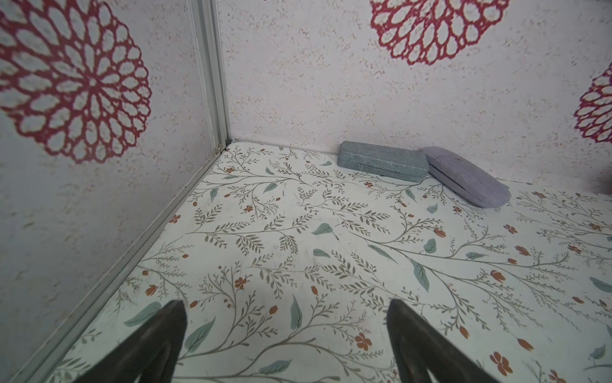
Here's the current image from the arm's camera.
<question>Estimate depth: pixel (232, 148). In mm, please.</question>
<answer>452</answer>
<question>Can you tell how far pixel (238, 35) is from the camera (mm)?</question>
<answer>401</answer>
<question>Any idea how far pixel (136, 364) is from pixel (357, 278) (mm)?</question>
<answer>228</answer>
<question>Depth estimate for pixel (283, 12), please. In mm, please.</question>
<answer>367</answer>
